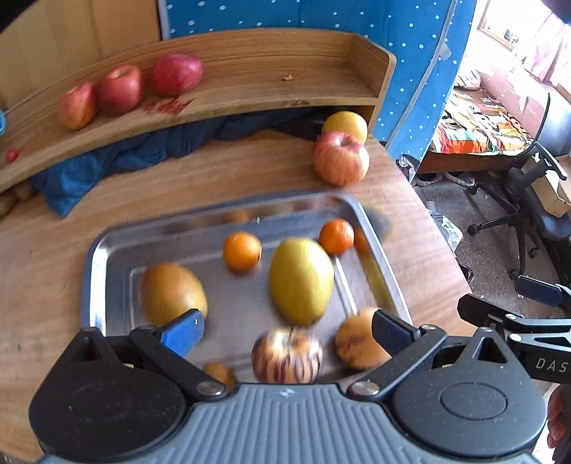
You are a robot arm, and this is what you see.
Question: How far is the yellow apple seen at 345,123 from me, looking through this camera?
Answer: Approx. 30.5 cm

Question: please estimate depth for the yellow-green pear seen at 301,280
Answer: Approx. 19.7 cm

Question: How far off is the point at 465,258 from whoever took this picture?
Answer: Approx. 115.3 cm

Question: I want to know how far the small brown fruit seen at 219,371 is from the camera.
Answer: Approx. 18.1 cm

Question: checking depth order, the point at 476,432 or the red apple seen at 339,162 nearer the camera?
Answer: The point at 476,432

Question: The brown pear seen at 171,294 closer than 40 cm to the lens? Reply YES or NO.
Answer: YES

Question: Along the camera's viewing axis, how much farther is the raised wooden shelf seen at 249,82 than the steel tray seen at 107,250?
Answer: Approx. 7.0 cm

